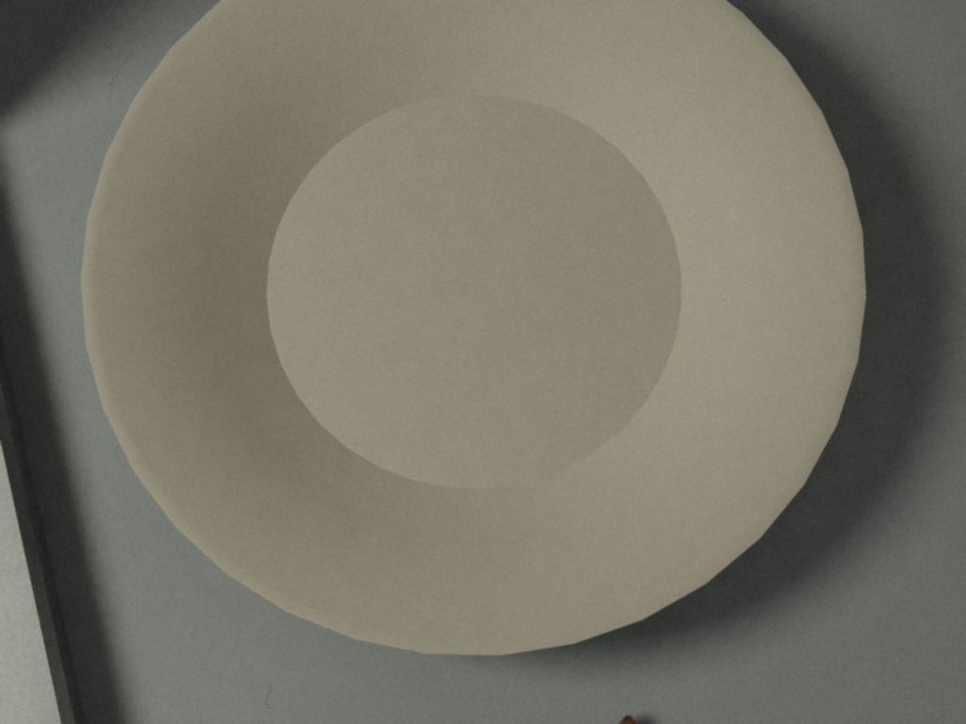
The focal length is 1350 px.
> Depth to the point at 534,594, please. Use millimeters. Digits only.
263
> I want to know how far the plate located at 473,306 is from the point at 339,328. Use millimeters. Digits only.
29
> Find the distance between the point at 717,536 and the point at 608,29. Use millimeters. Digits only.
115
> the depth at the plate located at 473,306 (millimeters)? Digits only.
293
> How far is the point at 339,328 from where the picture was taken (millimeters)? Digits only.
291
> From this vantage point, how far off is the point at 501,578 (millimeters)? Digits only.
267
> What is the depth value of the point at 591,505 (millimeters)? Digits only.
276
